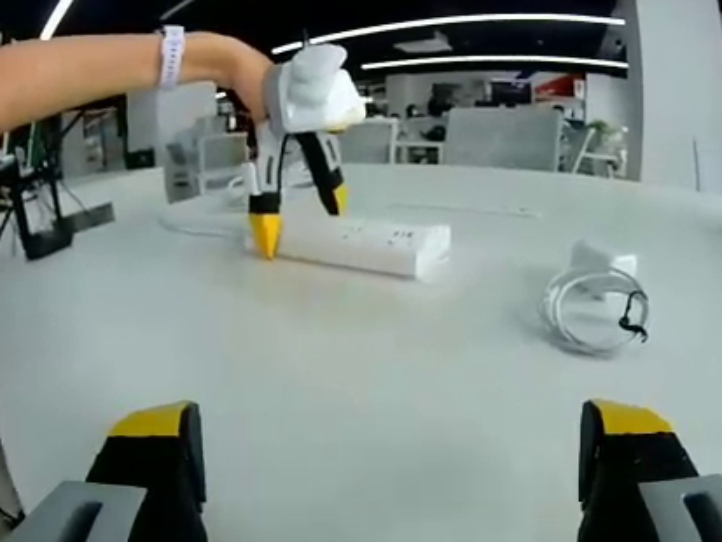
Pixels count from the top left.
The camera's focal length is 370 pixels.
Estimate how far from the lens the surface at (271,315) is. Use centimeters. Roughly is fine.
Roughly 26 cm from the viewpoint.

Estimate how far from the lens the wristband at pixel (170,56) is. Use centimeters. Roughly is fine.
Roughly 25 cm from the viewpoint.

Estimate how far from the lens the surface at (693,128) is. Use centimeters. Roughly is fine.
Roughly 152 cm from the viewpoint.

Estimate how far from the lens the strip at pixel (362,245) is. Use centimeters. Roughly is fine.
Roughly 32 cm from the viewpoint.

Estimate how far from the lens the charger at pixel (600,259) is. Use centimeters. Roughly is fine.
Roughly 23 cm from the viewpoint.

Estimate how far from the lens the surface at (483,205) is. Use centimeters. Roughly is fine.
Roughly 54 cm from the viewpoint.

